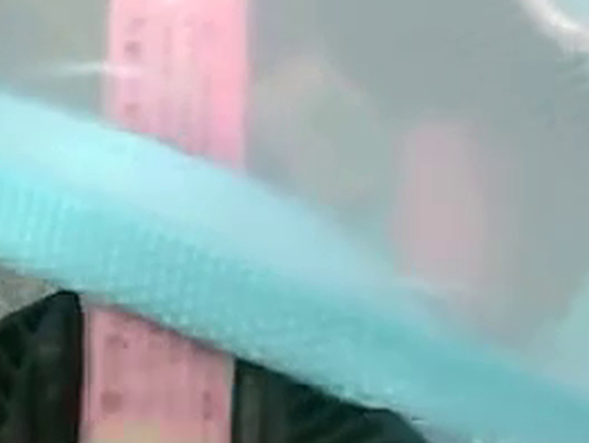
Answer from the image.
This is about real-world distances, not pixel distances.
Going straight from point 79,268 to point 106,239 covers 0.5 centimetres.
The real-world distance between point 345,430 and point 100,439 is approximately 3.0 centimetres.
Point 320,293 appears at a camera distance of 11.5 centimetres.
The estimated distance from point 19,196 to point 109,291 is 1.6 centimetres.
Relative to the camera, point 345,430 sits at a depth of 11.0 centimetres.
